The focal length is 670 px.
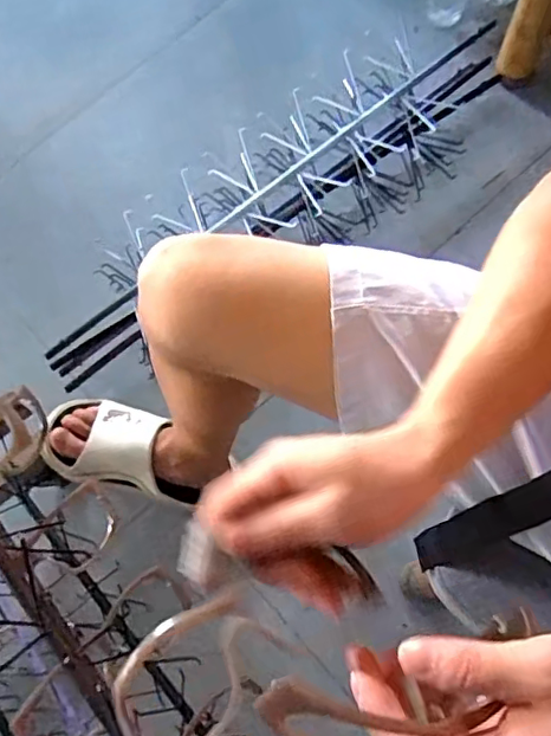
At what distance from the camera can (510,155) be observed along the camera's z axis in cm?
95.9

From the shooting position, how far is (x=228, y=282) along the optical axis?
1.450 ft

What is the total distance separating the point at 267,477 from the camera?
0.320 metres

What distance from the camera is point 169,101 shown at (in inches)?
40.98

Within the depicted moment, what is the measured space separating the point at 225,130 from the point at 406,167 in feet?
0.985

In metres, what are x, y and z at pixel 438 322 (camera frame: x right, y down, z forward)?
(0.109, -0.029, 0.448)

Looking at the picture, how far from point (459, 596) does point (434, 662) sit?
0.260m

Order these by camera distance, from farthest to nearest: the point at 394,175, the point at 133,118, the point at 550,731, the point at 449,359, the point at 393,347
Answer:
the point at 133,118
the point at 394,175
the point at 393,347
the point at 449,359
the point at 550,731

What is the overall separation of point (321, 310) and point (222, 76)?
744 millimetres

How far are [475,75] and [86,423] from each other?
71.5 centimetres

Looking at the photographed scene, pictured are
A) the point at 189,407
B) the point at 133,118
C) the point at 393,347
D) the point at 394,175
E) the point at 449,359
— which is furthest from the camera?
the point at 133,118

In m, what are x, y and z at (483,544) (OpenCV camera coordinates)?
(0.166, 0.142, 0.521)

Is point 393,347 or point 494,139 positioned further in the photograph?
point 494,139

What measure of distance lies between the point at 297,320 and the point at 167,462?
0.341 m

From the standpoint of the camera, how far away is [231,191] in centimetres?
89.4

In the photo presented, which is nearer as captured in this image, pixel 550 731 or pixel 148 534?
pixel 550 731

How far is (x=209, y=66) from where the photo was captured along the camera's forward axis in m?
1.068

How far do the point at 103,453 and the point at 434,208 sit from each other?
551 mm

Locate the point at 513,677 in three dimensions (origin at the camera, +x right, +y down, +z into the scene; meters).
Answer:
(0.098, 0.128, 0.265)

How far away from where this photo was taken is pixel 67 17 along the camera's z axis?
3.562 feet

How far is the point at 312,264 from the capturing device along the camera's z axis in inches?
18.17

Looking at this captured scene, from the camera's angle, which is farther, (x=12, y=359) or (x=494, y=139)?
(x=494, y=139)

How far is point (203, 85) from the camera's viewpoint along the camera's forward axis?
1060 millimetres
